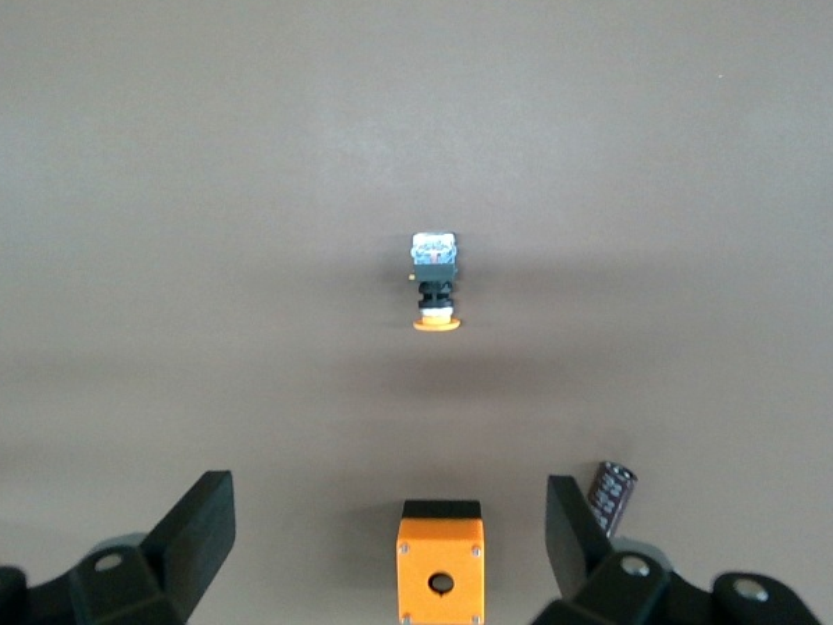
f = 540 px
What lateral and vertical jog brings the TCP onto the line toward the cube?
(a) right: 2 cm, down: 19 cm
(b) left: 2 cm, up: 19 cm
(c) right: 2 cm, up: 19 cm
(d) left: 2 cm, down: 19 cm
a
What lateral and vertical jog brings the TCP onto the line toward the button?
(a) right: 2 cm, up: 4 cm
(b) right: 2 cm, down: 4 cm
a
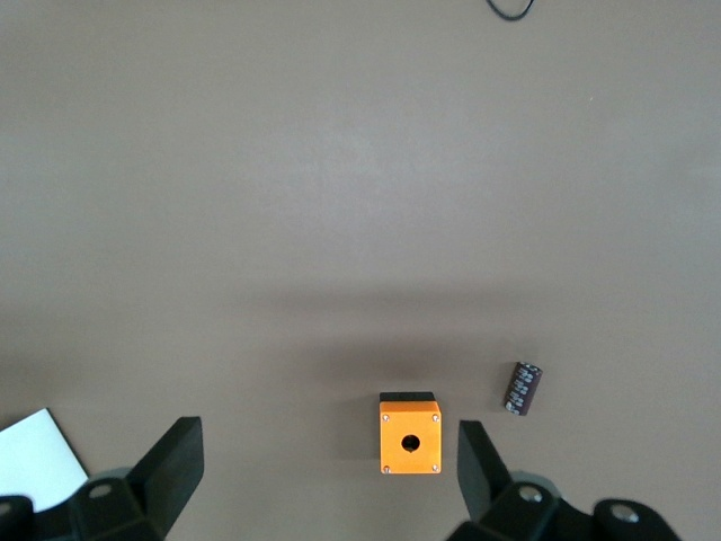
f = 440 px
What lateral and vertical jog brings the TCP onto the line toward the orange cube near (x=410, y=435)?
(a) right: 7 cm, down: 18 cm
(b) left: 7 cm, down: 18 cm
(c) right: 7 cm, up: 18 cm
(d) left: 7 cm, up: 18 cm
a
